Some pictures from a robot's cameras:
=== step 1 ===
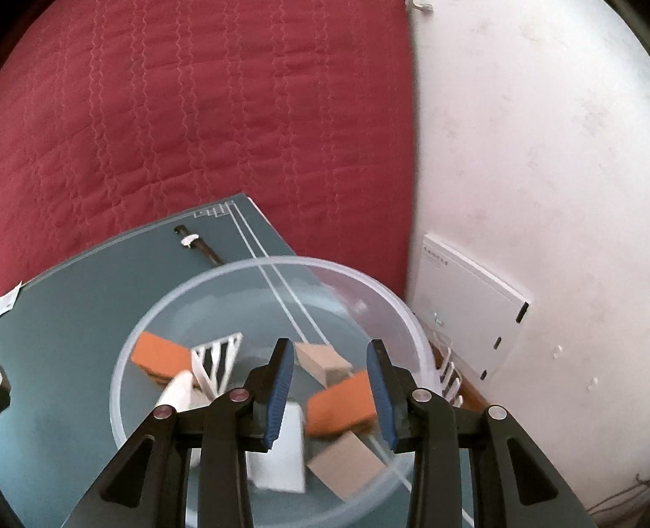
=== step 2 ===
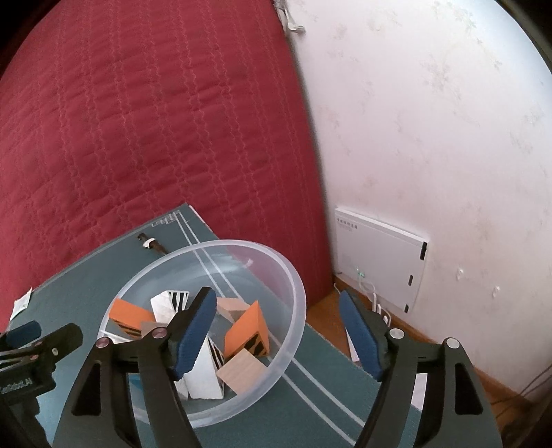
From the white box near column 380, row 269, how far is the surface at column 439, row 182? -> 41.1 centimetres.
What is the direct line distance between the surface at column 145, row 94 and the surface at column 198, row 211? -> 39.0 centimetres.
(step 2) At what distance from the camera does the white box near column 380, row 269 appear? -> 74.0 centimetres.
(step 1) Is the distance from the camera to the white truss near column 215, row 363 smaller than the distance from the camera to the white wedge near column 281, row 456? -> No.
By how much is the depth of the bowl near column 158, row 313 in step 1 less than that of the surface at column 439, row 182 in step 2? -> 24.4 centimetres.
